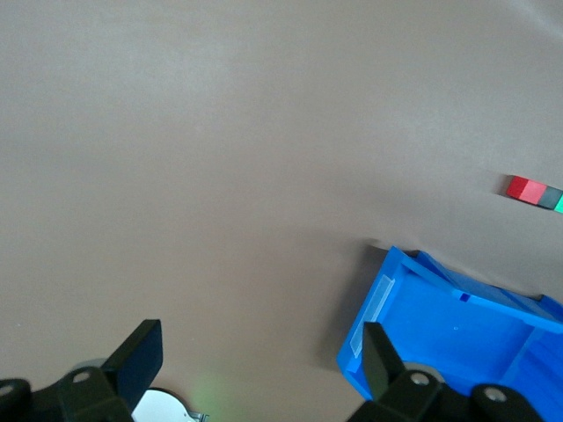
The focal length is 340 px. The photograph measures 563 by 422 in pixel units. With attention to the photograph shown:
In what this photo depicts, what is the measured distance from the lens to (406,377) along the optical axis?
0.107m

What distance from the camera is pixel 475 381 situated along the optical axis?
26.62 inches

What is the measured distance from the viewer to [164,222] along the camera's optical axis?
0.591 metres

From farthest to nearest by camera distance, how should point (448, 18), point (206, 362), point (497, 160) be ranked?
point (206, 362) > point (497, 160) > point (448, 18)

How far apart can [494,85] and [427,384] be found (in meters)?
0.581

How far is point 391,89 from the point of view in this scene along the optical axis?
53.5 cm

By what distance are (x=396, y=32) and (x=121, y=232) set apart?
55.6 centimetres

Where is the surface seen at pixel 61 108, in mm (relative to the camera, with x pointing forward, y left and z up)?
(541, 357, 170)

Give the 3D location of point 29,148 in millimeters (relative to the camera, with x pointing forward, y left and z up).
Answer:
(557, 420, 110)

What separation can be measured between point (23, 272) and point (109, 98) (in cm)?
35.8

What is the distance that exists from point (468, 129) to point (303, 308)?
419 millimetres

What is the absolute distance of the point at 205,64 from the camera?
0.525 metres

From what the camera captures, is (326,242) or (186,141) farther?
(326,242)

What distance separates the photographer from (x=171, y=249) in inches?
23.78

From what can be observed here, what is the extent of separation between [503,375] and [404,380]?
744 mm

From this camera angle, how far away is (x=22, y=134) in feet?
1.809

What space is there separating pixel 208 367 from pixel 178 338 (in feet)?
0.282

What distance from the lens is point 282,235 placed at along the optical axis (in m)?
0.598

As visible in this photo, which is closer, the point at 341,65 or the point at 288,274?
the point at 341,65

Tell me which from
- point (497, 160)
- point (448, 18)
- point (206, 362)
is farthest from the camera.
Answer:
point (206, 362)

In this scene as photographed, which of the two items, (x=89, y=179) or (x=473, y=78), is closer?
(x=473, y=78)

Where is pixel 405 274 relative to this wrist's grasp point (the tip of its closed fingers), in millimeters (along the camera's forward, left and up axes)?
(382, -204, -34)

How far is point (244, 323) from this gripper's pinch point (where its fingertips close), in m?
0.505

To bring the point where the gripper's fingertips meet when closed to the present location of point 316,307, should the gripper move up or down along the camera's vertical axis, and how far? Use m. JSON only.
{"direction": "down", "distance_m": 0.110}

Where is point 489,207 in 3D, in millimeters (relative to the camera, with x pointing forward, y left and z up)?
(587, -356, 13)

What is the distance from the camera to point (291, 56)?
52.3 centimetres

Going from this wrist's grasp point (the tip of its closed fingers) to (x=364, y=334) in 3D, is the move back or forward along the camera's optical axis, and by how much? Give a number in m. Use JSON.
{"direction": "back", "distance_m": 0.020}
